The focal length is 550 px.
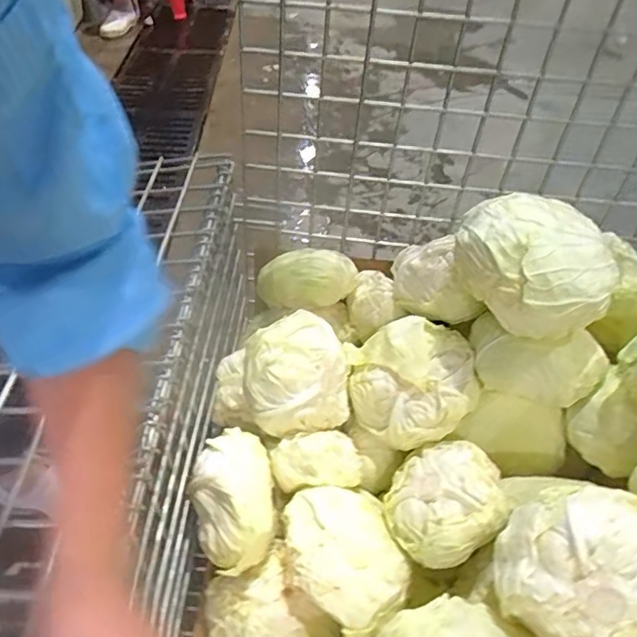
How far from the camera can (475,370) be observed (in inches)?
27.41

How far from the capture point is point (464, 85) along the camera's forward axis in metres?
0.73

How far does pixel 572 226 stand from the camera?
65.7 centimetres

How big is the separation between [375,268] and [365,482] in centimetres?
33.2

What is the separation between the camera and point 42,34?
0.779 ft

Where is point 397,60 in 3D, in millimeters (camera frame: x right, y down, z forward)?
(97, -316, 706)

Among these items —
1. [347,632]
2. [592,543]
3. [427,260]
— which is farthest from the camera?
[427,260]

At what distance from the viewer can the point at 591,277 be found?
24.24 inches

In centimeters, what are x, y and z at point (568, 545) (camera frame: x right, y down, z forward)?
(23.2, 21.2, 51.3)

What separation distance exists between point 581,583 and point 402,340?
0.34 m

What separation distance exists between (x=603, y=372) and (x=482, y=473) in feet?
0.61

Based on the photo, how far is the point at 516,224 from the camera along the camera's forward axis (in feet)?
2.07

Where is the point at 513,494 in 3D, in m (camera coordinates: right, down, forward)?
(0.229, 0.209, 0.649)

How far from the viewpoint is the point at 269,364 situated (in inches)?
26.96

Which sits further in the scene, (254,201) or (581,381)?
(254,201)

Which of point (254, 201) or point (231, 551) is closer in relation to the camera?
point (231, 551)

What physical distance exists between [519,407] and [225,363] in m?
0.40

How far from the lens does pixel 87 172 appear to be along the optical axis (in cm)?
28.1

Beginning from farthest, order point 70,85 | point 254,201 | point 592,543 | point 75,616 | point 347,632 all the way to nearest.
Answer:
point 254,201 > point 347,632 > point 592,543 > point 75,616 > point 70,85

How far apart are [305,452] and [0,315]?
425 mm

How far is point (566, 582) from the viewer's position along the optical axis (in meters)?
0.50

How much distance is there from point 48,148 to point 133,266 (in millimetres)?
91

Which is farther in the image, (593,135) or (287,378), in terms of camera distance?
(593,135)
